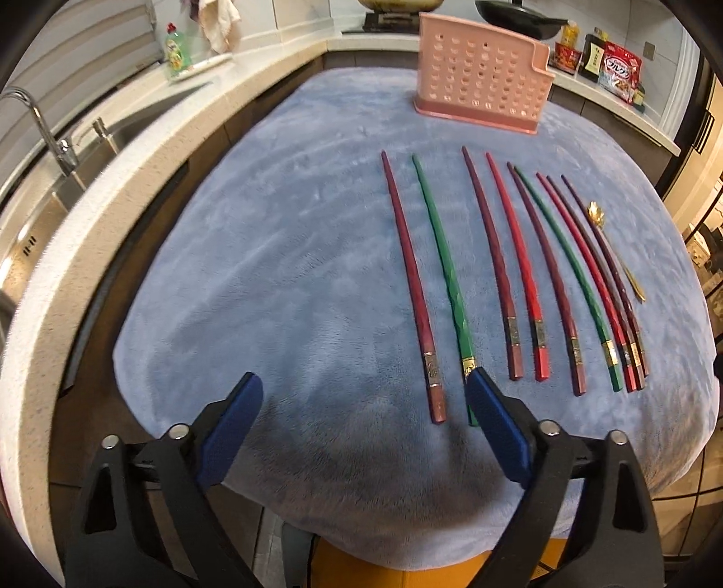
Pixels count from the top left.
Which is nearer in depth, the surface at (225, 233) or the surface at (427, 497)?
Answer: The surface at (427, 497)
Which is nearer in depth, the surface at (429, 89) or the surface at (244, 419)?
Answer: The surface at (244, 419)
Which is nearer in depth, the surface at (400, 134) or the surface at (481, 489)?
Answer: The surface at (481, 489)
